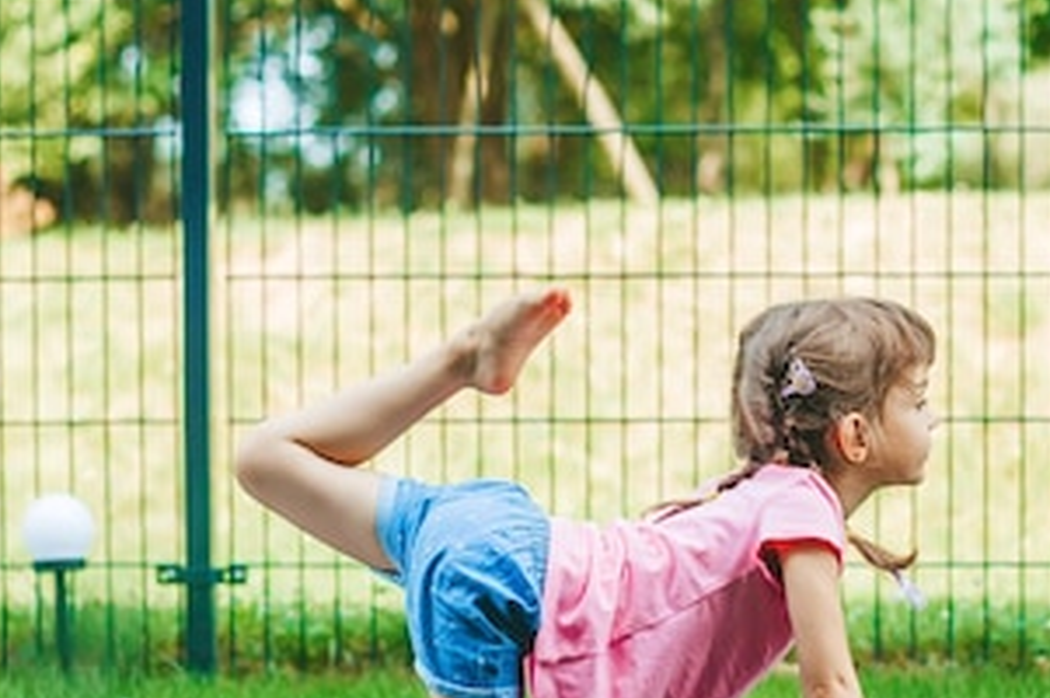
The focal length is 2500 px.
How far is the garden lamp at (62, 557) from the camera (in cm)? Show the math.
Edges: (86, 505), (58, 667)
True size ≈ 31.3 cm
Size in the image = √((86 − 58)² + (667 − 505)²) = 164 px
Depth = focal length × true size / size in the image = 2500 × 31.3 / 164 = 477.1 cm
